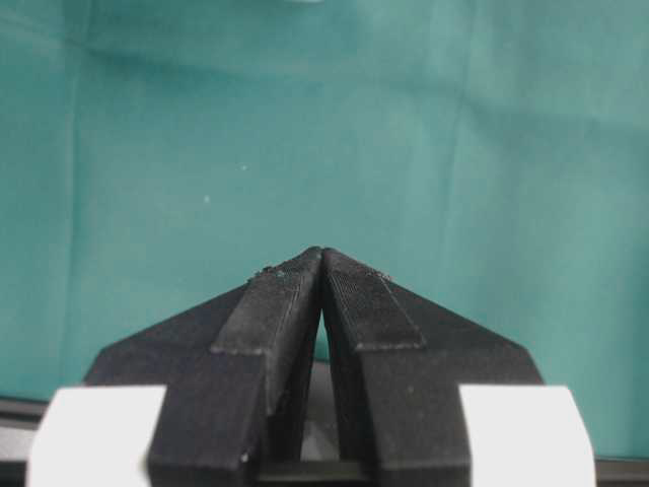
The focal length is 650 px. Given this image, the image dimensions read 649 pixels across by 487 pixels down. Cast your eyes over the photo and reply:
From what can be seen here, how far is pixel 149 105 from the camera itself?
1.263ft

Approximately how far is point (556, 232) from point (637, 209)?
0.178 feet

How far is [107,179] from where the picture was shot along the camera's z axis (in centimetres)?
39.0

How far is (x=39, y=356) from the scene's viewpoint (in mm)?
404

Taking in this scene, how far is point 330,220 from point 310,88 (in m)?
0.08

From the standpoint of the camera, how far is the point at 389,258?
406 millimetres

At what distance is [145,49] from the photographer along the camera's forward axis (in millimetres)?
380

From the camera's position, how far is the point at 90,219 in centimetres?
39.3

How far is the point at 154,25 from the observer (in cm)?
37.8

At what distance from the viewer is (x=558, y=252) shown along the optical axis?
0.41m

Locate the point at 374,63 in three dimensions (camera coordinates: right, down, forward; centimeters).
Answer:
(3.7, -10.6, 38.8)

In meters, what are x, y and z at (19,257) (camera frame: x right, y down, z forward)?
(-0.180, 0.011, 0.394)

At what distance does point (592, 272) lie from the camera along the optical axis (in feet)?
1.36

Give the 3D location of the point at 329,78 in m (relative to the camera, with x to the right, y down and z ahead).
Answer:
(0.010, -0.097, 0.388)

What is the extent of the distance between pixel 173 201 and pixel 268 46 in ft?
0.36

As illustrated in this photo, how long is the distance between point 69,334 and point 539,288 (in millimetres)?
299

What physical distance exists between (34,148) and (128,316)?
0.380 ft

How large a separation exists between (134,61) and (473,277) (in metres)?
0.25
